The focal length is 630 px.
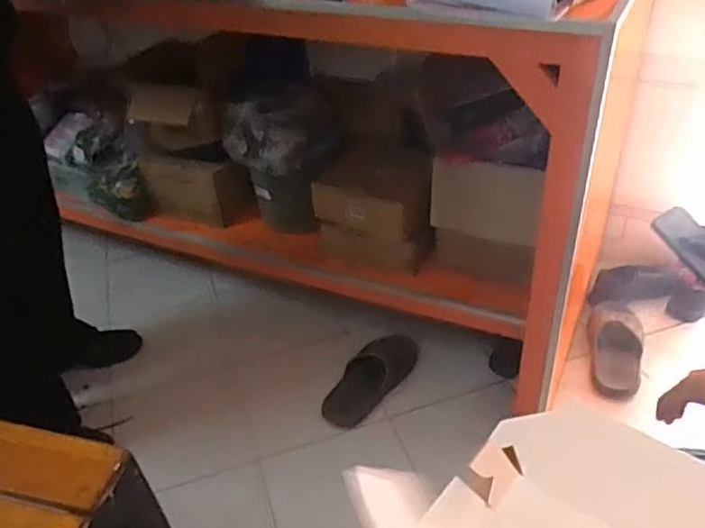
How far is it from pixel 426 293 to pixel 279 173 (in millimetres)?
409

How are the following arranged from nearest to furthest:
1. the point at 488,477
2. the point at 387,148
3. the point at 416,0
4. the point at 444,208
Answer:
the point at 488,477
the point at 416,0
the point at 444,208
the point at 387,148

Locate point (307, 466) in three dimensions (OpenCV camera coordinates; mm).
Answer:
(-92, 416, 1290)

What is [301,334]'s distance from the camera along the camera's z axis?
1.469m

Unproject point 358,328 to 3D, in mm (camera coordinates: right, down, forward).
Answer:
(14, 150, 1457)

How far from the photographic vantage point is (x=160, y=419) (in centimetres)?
131.8

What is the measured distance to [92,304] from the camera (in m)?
1.541

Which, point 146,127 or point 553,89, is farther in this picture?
point 146,127

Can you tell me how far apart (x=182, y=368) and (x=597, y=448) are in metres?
0.956

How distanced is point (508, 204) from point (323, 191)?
393 millimetres

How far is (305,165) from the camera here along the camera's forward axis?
1359 millimetres

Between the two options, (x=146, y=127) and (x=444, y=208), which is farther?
(x=146, y=127)

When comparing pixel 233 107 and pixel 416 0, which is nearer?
pixel 416 0

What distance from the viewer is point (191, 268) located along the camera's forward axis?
1640 mm

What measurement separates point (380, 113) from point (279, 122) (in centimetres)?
24.7

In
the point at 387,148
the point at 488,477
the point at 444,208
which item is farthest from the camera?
the point at 387,148

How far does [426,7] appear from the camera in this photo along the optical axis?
2.907ft

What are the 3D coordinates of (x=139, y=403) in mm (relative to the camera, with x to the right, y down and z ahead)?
(-458, 299, 1348)

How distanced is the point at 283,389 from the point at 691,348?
0.872 meters

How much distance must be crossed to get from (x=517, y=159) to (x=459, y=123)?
5.15 inches

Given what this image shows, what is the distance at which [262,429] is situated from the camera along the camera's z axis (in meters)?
1.328

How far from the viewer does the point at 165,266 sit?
163.7 cm

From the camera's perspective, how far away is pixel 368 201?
4.353 ft
